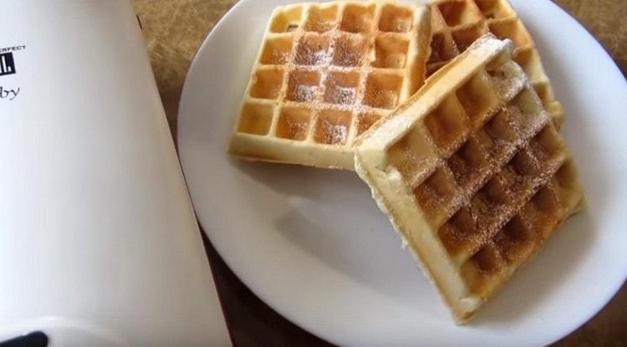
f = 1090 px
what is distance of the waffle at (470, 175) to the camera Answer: 0.515m
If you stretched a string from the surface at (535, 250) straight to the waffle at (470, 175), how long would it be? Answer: 0.048m
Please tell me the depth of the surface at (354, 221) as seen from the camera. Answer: 0.543m
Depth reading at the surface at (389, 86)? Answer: 0.549m
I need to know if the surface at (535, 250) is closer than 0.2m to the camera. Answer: no
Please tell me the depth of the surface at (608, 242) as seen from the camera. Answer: 0.528m
